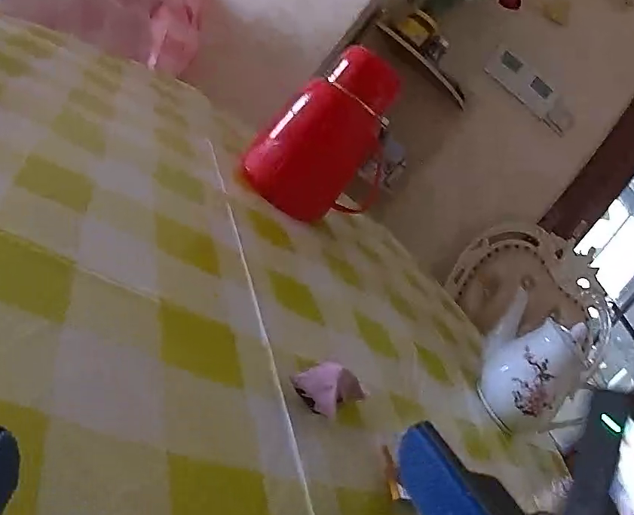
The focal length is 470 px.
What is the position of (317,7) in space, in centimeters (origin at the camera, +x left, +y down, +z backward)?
(-3.4, -65.5, -110.6)

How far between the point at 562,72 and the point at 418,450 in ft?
5.027

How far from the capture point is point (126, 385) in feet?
0.668

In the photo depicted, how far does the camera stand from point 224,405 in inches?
9.58

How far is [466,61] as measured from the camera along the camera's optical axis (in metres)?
1.321

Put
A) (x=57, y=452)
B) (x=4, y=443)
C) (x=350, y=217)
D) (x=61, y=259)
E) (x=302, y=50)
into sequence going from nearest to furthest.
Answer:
(x=4, y=443) < (x=57, y=452) < (x=61, y=259) < (x=350, y=217) < (x=302, y=50)

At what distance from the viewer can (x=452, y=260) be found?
4.736ft

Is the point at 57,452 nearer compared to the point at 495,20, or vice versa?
the point at 57,452

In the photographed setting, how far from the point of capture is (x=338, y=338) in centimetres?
41.5

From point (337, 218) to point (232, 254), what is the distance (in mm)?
392

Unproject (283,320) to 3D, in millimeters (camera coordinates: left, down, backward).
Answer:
(26, 50, -372)

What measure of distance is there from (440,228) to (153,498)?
137.0 cm

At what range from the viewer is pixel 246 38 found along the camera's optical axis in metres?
1.179

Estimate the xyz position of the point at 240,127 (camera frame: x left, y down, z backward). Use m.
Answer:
(0.135, -0.246, -0.840)

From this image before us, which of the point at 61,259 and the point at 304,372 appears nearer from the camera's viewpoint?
the point at 61,259

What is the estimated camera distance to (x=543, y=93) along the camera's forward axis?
4.223ft

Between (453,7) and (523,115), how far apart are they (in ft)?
1.290

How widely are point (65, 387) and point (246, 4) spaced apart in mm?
1243

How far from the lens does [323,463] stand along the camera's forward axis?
264mm

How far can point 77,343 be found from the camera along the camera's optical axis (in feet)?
0.657

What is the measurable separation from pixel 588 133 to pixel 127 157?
140.5 cm

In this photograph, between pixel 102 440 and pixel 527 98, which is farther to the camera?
pixel 527 98

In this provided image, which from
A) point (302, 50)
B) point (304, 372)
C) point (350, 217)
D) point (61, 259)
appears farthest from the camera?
point (302, 50)
